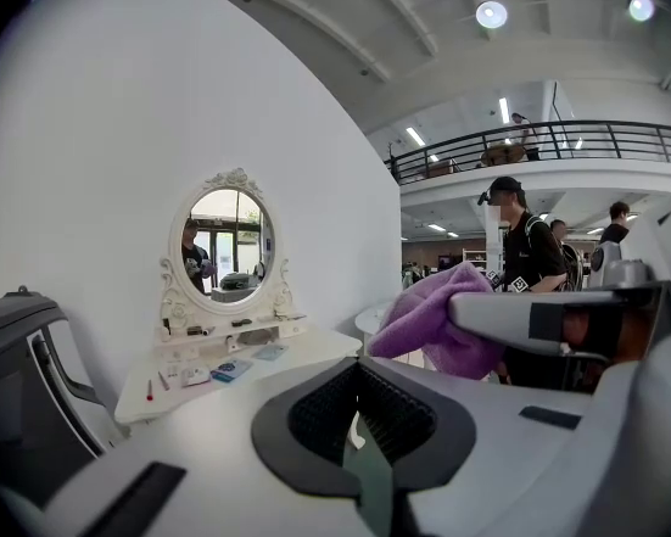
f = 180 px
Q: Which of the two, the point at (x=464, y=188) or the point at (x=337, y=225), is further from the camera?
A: the point at (x=464, y=188)
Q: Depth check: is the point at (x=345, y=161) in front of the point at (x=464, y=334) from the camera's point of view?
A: no
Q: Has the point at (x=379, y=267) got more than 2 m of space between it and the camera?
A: no
